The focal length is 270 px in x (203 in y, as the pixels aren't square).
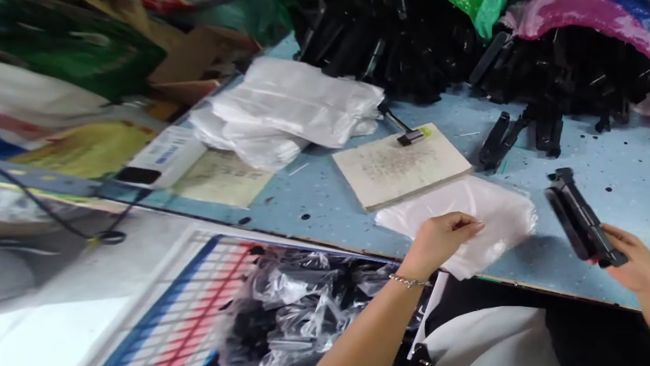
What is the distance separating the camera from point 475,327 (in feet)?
1.247

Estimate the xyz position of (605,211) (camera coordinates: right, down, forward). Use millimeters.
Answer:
(404, 61, 300)

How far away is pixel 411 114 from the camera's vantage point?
1.893 ft

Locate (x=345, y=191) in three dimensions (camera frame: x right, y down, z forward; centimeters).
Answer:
(2.6, 1.8, 55.4)

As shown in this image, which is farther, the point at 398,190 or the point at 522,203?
the point at 398,190

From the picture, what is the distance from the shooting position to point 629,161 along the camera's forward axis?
312mm

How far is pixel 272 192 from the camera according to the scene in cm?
61.9

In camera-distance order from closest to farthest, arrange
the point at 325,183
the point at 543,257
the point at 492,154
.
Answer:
the point at 543,257, the point at 492,154, the point at 325,183

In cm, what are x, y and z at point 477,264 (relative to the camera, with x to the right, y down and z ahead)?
(18.8, 16.2, 36.8)

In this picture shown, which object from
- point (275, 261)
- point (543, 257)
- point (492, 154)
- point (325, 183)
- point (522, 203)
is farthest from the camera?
point (275, 261)

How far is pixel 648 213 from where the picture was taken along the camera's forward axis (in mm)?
261

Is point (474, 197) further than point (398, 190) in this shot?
No

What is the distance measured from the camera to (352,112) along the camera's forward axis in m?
0.552

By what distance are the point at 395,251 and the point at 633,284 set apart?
347mm

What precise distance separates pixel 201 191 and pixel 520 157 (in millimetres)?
554

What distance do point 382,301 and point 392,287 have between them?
21 mm

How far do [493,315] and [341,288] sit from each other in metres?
0.468

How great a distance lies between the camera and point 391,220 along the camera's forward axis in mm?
467

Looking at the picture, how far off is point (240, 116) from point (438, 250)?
1.432ft

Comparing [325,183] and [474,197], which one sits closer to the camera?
[474,197]

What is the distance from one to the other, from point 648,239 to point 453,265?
0.328m

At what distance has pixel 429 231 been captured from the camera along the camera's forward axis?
0.358 m

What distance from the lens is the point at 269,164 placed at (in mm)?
617
